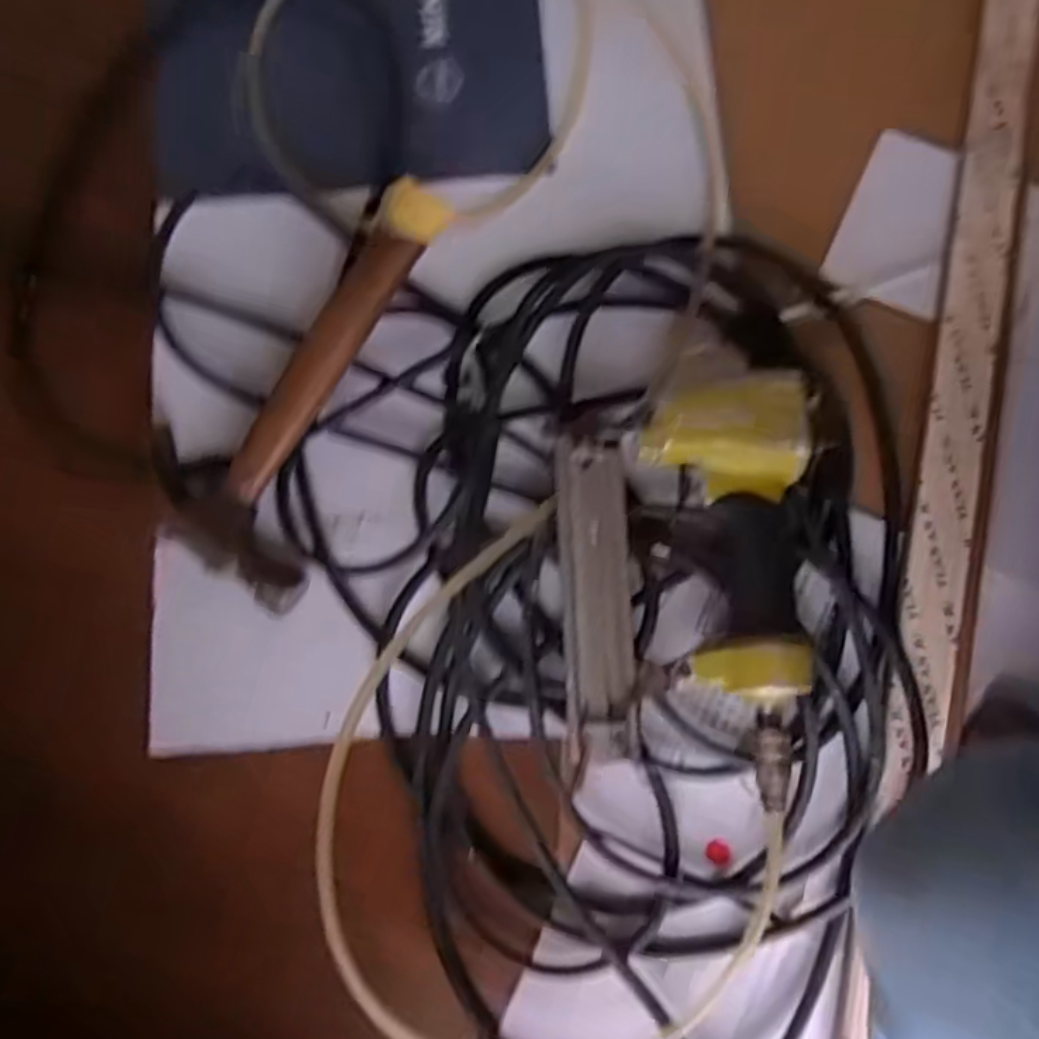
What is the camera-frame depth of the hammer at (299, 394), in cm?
61.7
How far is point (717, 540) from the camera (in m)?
0.53
